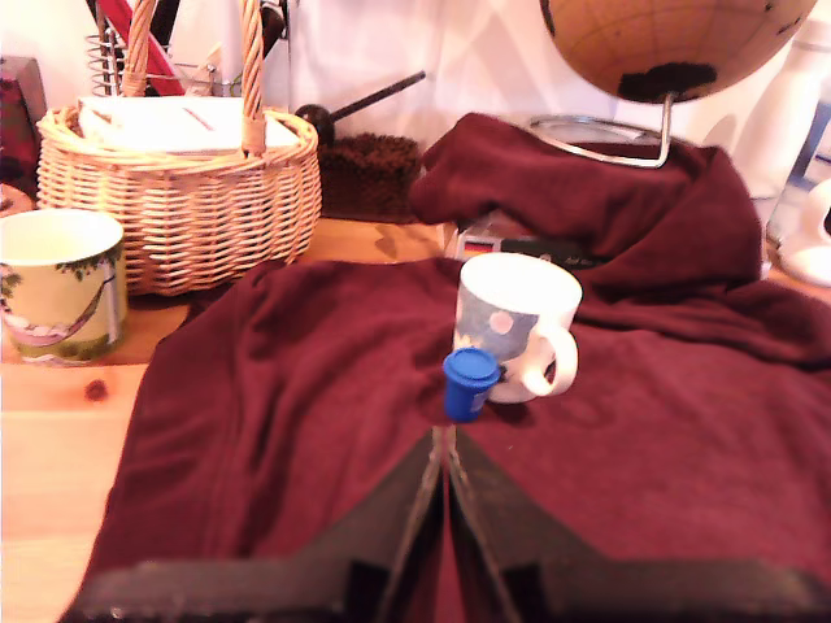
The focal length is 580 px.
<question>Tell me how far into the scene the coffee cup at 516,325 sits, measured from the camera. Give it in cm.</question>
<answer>37 centimeters.</answer>
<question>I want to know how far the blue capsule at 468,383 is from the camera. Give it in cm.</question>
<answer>37 centimeters.</answer>
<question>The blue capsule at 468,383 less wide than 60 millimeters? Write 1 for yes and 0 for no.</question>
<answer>1</answer>
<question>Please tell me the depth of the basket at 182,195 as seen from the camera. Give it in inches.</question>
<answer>16 inches.</answer>
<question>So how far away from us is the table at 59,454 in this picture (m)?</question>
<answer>0.33 meters.</answer>
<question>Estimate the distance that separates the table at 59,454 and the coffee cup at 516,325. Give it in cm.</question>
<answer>28 centimeters.</answer>
